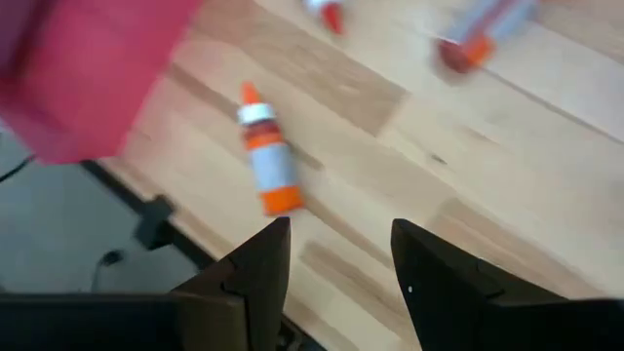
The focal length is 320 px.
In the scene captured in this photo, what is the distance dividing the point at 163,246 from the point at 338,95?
9.55 inches

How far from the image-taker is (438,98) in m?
0.255

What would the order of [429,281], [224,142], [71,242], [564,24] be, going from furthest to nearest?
[71,242], [224,142], [564,24], [429,281]

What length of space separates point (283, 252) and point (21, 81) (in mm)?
460

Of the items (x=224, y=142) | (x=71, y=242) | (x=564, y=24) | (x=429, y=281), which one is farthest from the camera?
(x=71, y=242)

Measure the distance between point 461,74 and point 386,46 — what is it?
6.4 centimetres

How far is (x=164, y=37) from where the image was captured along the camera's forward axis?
0.303m

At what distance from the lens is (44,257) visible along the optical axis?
1.555m

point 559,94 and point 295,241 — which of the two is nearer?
point 559,94

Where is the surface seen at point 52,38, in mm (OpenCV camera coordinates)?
(-302, -161, 364)

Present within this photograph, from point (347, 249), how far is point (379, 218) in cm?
4.0

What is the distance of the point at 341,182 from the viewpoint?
28.1 cm

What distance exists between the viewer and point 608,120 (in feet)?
0.735

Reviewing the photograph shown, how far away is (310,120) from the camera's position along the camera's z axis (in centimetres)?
28.6

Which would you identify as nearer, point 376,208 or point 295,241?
point 376,208

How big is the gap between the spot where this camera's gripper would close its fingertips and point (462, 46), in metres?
0.179

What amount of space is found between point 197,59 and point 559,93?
314 millimetres

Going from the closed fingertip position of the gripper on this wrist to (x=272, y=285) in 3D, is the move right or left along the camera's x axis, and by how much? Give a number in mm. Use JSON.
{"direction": "left", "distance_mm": 21}

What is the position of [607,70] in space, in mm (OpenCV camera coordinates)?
(209, -75, 223)

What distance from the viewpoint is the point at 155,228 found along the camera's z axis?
13.01 inches

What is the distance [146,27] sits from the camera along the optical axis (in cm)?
28.0

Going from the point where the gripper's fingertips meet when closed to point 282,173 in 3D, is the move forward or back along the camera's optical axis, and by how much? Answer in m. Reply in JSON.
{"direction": "forward", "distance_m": 0.157}

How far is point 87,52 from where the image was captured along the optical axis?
0.352 meters

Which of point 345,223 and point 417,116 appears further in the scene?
point 345,223

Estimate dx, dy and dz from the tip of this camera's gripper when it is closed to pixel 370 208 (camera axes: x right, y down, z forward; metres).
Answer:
(0.039, 0.008, 0.166)

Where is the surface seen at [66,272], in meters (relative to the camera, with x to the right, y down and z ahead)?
(-1.186, 0.461, 1.514)

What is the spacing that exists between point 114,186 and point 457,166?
35.5cm
